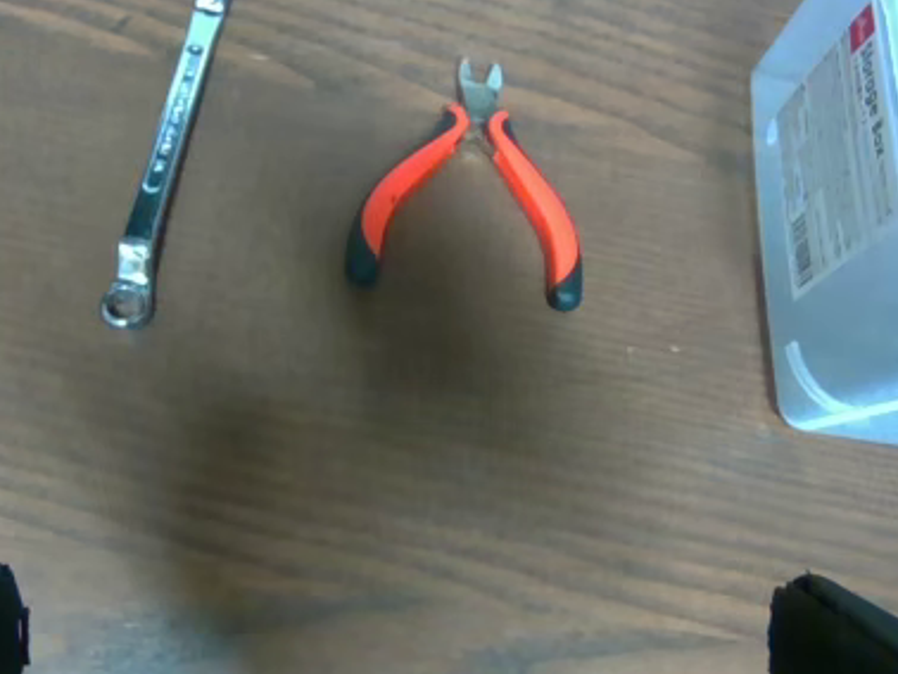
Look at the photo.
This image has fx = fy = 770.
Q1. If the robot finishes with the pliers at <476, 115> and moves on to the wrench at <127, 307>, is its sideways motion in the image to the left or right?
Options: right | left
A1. left

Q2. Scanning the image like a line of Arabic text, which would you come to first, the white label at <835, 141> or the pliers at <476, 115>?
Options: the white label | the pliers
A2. the white label

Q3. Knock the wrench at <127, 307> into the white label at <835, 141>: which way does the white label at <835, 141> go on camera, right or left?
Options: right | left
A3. right

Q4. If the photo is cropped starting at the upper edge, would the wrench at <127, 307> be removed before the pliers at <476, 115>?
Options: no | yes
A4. no

